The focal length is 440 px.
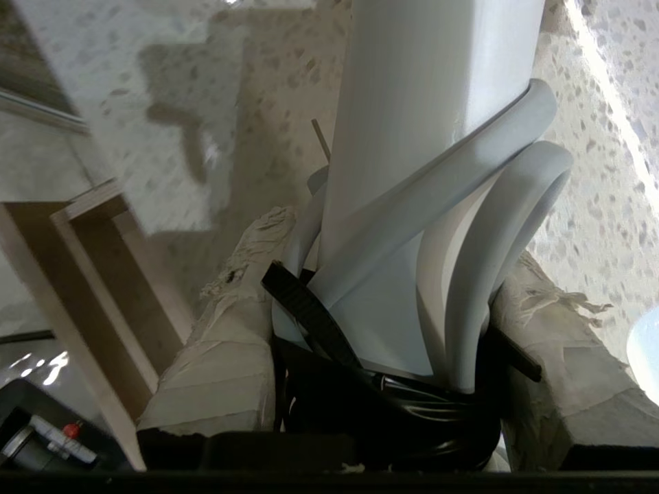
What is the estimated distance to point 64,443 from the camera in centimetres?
76.1

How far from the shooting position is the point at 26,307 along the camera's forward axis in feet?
3.074

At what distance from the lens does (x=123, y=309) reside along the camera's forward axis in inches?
25.29

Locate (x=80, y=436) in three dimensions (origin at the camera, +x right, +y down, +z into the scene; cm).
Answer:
(-42.8, 32.5, 76.1)

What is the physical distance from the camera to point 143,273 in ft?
2.372

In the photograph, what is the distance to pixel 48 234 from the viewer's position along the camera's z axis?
1.929 ft

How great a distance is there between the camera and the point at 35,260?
544mm

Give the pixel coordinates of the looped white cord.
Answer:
(494, 226)

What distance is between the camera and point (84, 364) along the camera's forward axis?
549 mm

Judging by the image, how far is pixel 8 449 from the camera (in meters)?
0.762
